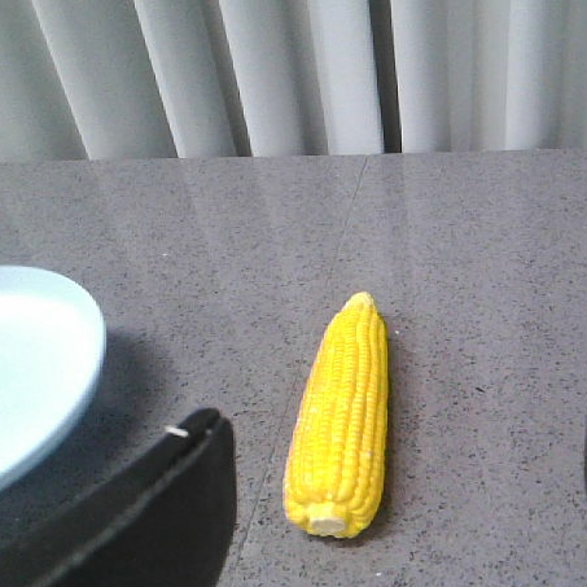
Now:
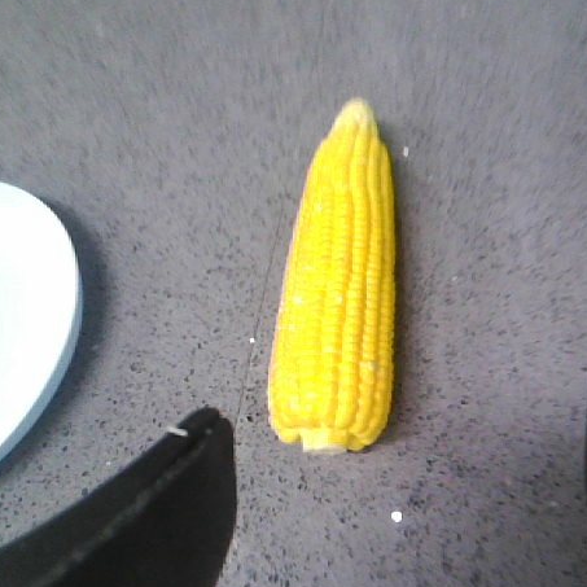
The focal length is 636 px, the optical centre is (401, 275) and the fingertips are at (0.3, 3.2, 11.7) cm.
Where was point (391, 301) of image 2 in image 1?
[385, 420]
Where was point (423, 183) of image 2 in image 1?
[409, 353]
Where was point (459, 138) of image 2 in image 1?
[438, 323]
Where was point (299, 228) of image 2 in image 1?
[316, 366]
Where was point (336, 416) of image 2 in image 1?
[339, 487]
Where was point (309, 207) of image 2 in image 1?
[324, 353]
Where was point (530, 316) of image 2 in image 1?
[494, 444]
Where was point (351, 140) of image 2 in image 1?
[358, 312]
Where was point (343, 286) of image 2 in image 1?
[349, 399]
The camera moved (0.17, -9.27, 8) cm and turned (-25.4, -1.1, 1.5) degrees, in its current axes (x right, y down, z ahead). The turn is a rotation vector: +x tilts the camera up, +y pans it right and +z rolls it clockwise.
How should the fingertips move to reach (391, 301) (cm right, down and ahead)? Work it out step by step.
Match in image 1: (385, 420)
Lens distortion: small
With the camera's turn undone = (385, 420) rotated by (25.4, 1.1, -1.5) degrees = (397, 134)
Parallax in y = 134 - 301 = -167 px
Pixels from centre = 134 - 275 = -141 px
Depth = (focal length × move down - pixels from centre × move ahead) / parallax = (636 × (-9.27) - (-141) × 8) / (-167) = (-5895.72 - (-1128)) / (-167) = -4767.72 / (-167) = 28.5 cm
Right of the camera = (x - centre x) × depth / focal length = (391 - 401) × 28.5 / 636 = -0.4 cm
Down from the camera = (y - centre y) × depth / focal length = (301 - 275) × 28.5 / 636 = 1.2 cm
From the fingertips = (right, down, depth) - fingertips = (-0.4, 1.2, 28.5) - (0.3, 3.2, 11.7) = (-0.7, -2.0, 16.8) cm
Is that point where the fingertips would close? no
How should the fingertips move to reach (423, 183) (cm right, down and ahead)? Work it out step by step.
Match in image 1: (409, 353)
Lens distortion: small
With the camera's turn undone = (409, 353) rotated by (25.4, 1.1, -1.5) degrees = (420, 63)
Parallax in y = 63 - 183 = -120 px
Pixels from centre = 63 - 275 = -212 px
Depth = (focal length × move down - pixels from centre × move ahead) / parallax = (636 × (-9.27) - (-212) × 8) / (-120) = (-5895.72 - (-1696)) / (-120) = -4199.72 / (-120) = 35.0 cm
Right of the camera = (x - centre x) × depth / focal length = (423 - 401) × 35.0 / 636 = 1.2 cm
Down from the camera = (y - centre y) × depth / focal length = (183 - 275) × 35.0 / 636 = -5.1 cm
From the fingertips = (right, down, depth) - fingertips = (1.2, -5.1, 35.0) - (0.3, 3.2, 11.7) = (0.9, -8.3, 23.3) cm
Is that point where the fingertips would close? no
